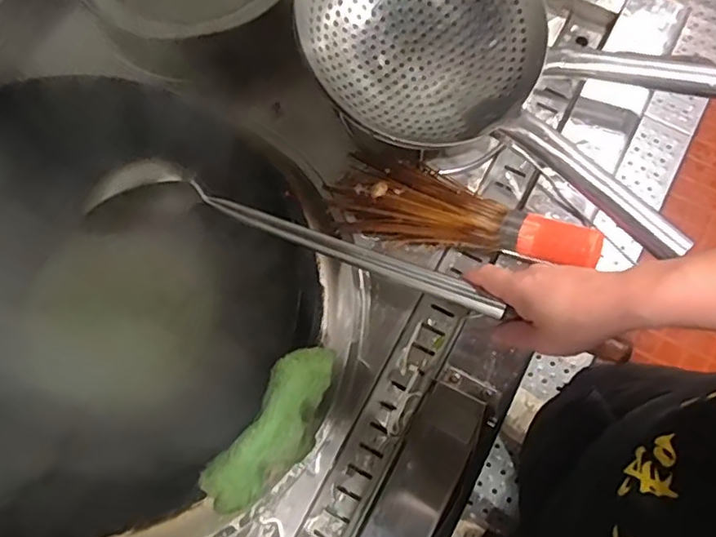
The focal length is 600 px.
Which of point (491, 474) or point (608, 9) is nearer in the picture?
point (608, 9)

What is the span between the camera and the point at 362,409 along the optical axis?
0.673m

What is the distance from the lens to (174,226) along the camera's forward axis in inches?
21.15

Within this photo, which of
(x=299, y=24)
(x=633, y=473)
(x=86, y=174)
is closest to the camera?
(x=633, y=473)

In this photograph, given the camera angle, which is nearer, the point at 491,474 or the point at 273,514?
the point at 273,514

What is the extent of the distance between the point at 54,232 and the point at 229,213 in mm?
143

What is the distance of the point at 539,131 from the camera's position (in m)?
0.628

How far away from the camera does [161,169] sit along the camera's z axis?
1.823 feet

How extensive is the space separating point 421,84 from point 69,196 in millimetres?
402

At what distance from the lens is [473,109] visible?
2.278ft

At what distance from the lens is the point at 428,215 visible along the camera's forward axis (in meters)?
0.660

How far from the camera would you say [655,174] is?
1.577m

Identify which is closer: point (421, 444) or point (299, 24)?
point (421, 444)

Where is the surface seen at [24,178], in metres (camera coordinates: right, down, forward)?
(-0.282, -0.076, 0.533)

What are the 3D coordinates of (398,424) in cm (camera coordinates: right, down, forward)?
(4.5, 17.3, 66.1)

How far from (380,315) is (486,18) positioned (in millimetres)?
382

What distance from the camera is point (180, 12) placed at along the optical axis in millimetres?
846

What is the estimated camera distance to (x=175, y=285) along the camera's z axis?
513 mm

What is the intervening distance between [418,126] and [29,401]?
463 mm

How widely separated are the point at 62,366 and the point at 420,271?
287 millimetres

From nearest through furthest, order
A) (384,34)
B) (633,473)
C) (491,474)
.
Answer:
(633,473) < (384,34) < (491,474)

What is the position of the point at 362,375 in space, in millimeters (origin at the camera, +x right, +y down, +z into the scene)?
(6, 121, 681)

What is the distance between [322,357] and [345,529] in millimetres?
225
